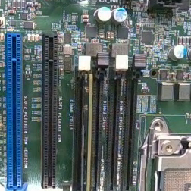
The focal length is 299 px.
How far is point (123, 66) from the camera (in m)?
0.162
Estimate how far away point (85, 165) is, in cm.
18.6
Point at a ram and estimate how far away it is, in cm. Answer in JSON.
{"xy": [88, 154], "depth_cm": 18.0}
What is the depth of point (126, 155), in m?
0.188
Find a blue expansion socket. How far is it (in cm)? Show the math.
Location: (14, 110)
Endpoints: (13, 32), (15, 190)
Size in pixels = √((15 - 13)² + (190 - 32)²) = 158 px
Physical size ≈ 9.3 cm
Depth = focal length · physical size / size in pixels = 299 · 9.3 / 158 = 17.6 cm
